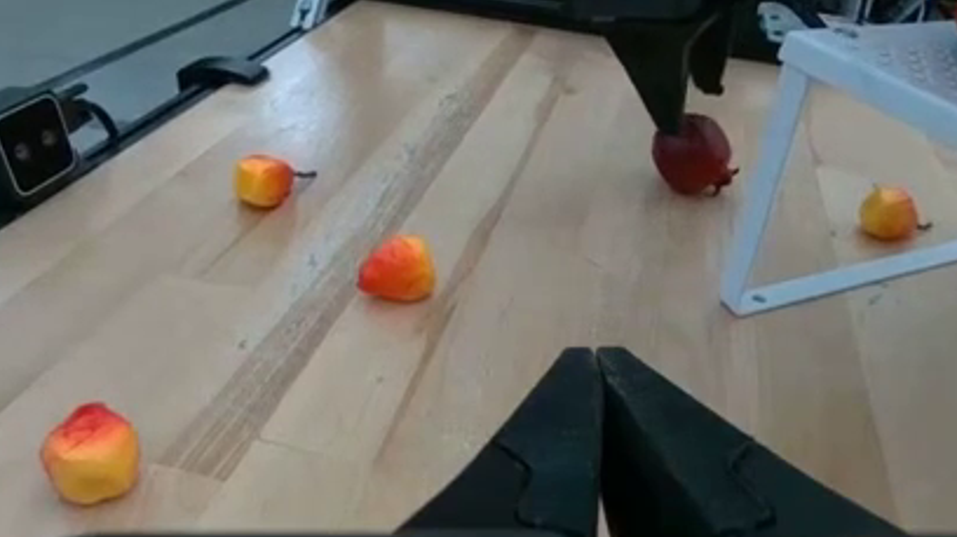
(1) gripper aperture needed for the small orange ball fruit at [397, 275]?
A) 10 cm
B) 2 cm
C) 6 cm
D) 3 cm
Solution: D)
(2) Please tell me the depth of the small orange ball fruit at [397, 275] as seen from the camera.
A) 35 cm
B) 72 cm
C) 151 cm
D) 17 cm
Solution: A)
